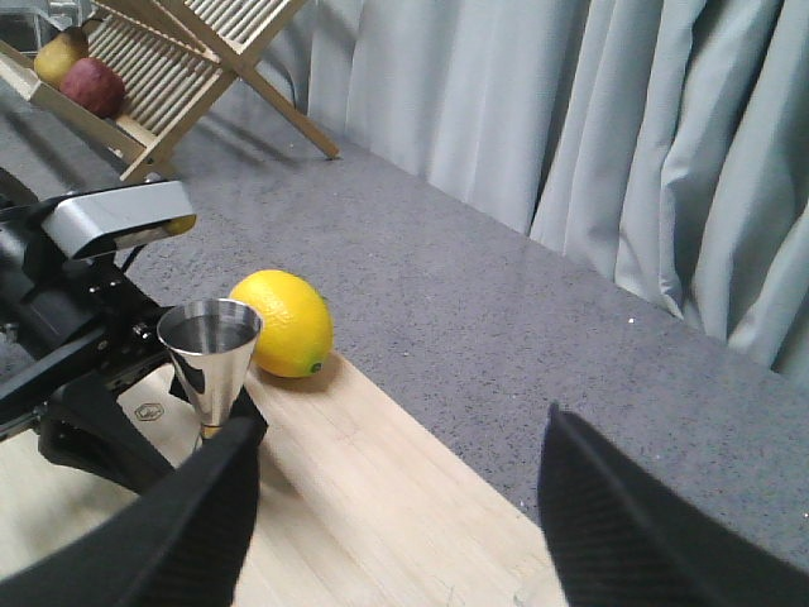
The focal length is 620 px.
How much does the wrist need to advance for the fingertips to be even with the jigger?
182 millimeters
